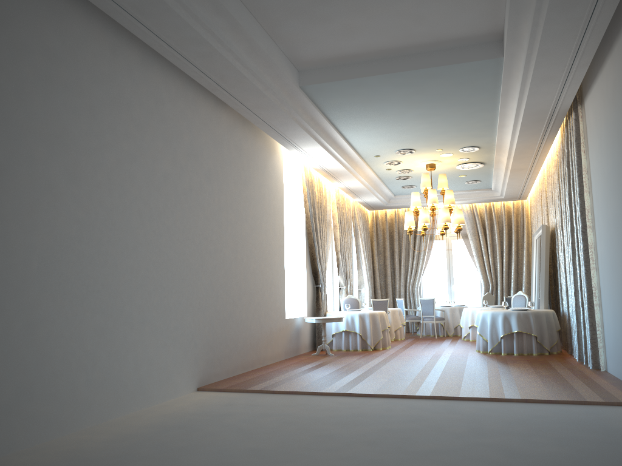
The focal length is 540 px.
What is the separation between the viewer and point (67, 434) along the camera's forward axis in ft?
16.2

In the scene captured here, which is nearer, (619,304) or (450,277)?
(619,304)

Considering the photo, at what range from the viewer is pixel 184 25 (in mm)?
5718

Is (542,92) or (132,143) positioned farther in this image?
(542,92)

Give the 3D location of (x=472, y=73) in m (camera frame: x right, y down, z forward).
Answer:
(2.32, -2.29, 7.72)

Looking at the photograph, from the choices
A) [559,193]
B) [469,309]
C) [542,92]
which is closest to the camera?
[542,92]

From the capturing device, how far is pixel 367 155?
12.1m

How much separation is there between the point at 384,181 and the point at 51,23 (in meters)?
10.8

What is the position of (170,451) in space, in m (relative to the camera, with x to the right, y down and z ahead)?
(-1.12, 1.75, 4.32)

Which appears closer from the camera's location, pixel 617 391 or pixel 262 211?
pixel 617 391

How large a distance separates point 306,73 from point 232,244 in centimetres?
285

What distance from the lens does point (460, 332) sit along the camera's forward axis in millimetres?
15442

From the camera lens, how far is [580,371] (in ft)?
26.3

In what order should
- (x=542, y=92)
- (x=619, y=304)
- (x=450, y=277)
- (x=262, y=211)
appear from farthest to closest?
(x=450, y=277) > (x=262, y=211) > (x=542, y=92) > (x=619, y=304)

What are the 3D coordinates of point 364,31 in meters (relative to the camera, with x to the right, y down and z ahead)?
(0.69, -2.60, 6.93)

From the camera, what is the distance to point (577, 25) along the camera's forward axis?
231 inches

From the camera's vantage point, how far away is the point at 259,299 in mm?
9324

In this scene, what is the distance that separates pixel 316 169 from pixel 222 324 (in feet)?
17.4

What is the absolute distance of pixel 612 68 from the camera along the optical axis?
6.66 meters

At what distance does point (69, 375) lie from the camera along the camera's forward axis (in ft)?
16.4

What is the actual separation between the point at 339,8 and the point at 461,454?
4.97 metres

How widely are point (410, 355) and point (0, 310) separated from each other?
309 inches

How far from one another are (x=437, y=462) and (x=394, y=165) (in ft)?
32.3
